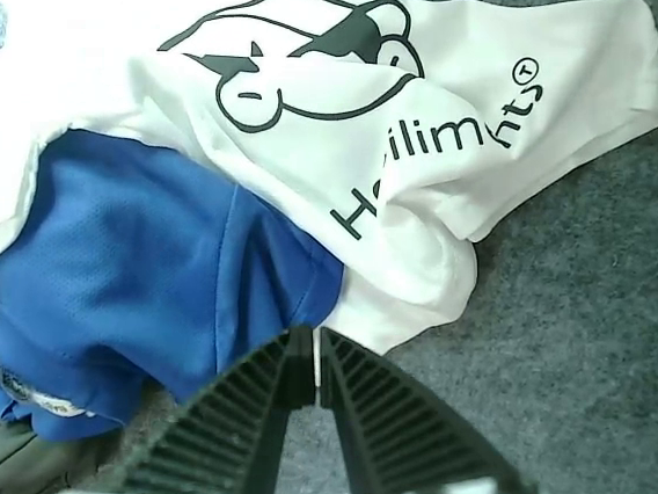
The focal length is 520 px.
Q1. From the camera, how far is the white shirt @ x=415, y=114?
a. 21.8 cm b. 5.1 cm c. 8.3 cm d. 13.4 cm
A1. a.

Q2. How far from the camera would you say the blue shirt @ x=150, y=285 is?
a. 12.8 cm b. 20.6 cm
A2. b.

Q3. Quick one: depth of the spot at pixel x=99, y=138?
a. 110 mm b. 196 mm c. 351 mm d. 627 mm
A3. b.

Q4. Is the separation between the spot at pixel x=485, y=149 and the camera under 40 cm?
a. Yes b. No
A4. a.

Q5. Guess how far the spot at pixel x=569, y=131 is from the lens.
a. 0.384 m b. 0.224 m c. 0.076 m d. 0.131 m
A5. b.

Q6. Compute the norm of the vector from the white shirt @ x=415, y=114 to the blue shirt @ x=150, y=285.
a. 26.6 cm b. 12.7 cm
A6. b.

